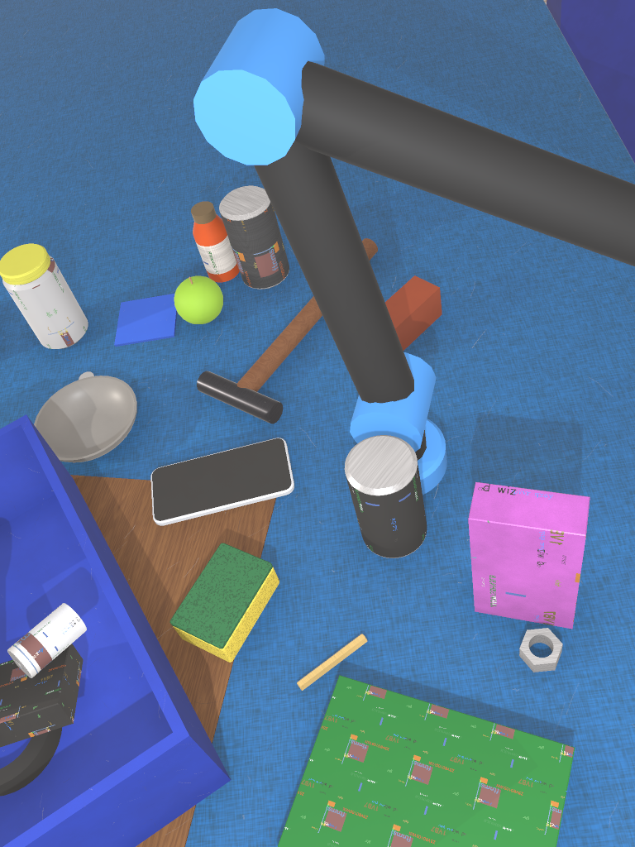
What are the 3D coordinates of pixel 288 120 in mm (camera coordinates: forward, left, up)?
(528, 19, 195)

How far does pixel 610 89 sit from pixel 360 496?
1.396 meters

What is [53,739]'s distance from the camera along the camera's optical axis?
0.742m

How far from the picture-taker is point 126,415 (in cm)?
98.5

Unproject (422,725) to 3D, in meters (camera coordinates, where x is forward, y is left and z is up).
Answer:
(0.676, -0.087, -0.249)

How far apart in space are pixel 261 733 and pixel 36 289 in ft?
1.963

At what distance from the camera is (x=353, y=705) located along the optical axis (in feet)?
2.286

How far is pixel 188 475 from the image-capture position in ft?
2.983

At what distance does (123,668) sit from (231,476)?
8.97 inches

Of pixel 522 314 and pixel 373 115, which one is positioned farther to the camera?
pixel 522 314

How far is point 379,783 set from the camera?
0.655 metres

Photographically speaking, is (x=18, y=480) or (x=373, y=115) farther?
(x=18, y=480)

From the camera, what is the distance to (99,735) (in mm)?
748

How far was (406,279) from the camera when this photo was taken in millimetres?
1056

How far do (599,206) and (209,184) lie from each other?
2.663ft

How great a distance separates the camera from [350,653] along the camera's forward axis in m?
0.754

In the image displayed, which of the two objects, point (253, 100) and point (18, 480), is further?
point (18, 480)

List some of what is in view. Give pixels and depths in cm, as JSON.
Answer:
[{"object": "nut", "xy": [543, 638], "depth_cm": 72.5}, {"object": "box", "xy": [527, 552], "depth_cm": 65.1}]
